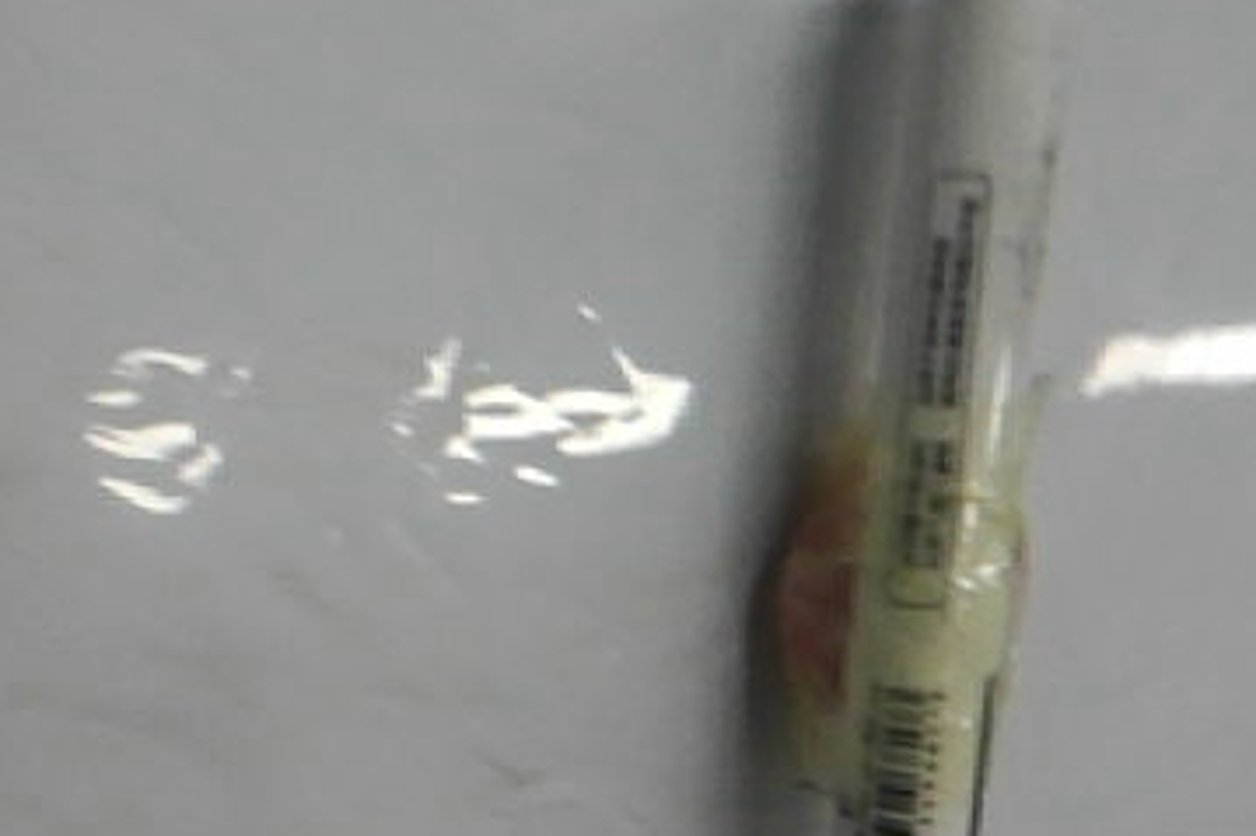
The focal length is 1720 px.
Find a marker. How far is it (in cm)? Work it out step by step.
Location: (949, 407)
Endpoints: (867, 428), (1027, 444)
Apparent span = √((1027 - 867)² + (444 - 428)²) = 161 px
Actual span ≈ 1.6 cm
Distance from the camera = focal length × actual span / apparent span = 1720 × 1.6 / 161 = 17.1 cm
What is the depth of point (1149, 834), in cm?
22.2
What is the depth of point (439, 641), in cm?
19.0
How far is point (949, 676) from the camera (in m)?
0.18
